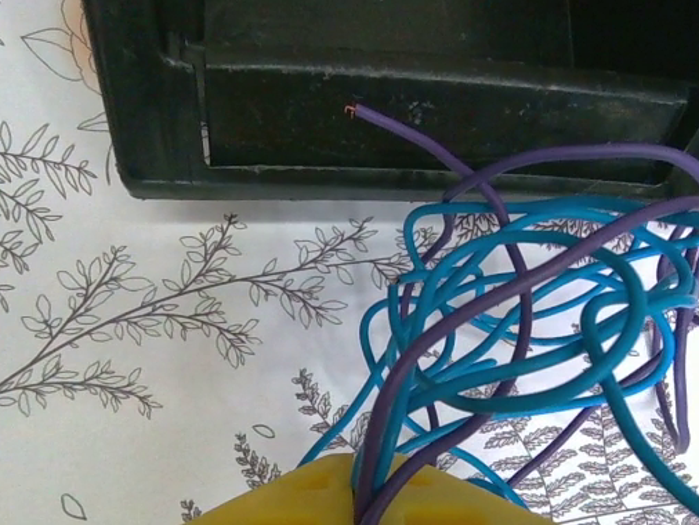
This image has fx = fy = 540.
How far is the surface at (x=297, y=299) from me, looking through this camera? In cm, please.

About 12.7 cm

Measured from the camera, is the surface at (x=376, y=438) farther than the surface at (x=288, y=20)?

No

Let me know the depth of the surface at (x=156, y=417). In cm, please.

About 11.7 cm

From where this photo was taken, how far away is the surface at (x=195, y=399)? In cm, please.

About 11.9 cm

Along the viewing direction, how far away is the surface at (x=641, y=112)? In cm, please.

About 10.3 cm

